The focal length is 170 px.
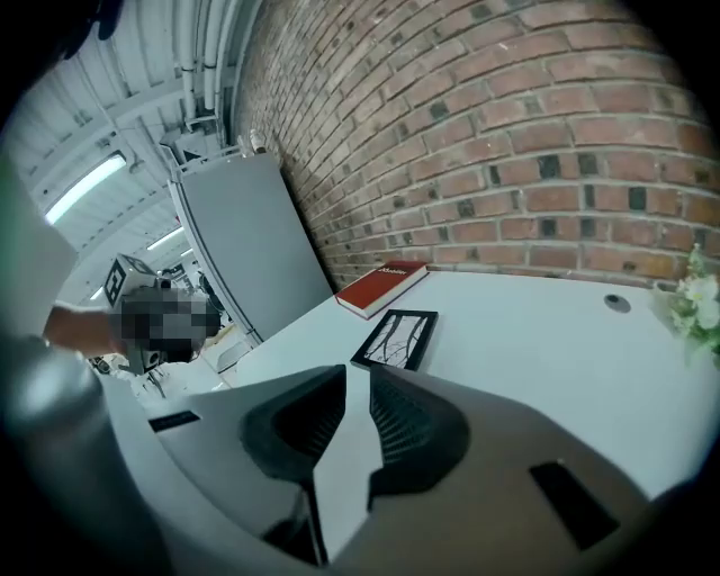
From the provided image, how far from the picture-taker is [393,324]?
1.106ft

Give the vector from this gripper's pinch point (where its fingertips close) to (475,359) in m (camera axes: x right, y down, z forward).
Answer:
(0.175, 0.058, 0.102)

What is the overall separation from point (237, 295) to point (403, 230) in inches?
31.06

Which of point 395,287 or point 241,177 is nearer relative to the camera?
point 395,287

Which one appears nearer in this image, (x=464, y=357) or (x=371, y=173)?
(x=464, y=357)

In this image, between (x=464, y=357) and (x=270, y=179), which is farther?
(x=270, y=179)

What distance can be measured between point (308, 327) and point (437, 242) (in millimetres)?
442

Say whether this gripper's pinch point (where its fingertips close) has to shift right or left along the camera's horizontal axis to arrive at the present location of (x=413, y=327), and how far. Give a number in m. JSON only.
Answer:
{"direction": "right", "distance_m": 0.107}

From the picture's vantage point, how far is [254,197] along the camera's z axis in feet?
2.360

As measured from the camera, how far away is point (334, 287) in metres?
1.146

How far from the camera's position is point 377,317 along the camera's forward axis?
398 mm

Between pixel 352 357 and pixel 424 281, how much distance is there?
0.296 meters

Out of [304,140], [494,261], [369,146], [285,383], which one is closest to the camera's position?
[285,383]

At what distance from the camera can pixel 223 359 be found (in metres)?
1.116

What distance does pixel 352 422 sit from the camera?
0.197m

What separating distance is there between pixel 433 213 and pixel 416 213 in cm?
5.3

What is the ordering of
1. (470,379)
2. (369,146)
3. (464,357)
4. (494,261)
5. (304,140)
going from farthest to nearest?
(304,140) > (369,146) > (494,261) > (464,357) > (470,379)

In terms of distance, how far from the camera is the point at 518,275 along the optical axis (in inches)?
12.39

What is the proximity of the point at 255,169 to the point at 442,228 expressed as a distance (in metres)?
0.927

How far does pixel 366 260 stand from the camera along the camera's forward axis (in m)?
0.744

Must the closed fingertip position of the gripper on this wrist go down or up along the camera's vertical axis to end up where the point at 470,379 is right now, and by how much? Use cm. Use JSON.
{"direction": "down", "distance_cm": 7.6}

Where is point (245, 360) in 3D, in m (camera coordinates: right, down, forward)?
(-0.341, 0.228, 0.425)

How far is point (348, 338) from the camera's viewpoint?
1.215 feet

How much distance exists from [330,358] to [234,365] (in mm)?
1247

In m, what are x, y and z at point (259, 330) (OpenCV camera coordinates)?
(-0.523, 0.239, 0.788)

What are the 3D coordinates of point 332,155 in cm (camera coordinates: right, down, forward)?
(-10.7, -49.2, 55.6)

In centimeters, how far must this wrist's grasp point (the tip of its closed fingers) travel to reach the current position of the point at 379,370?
2.1
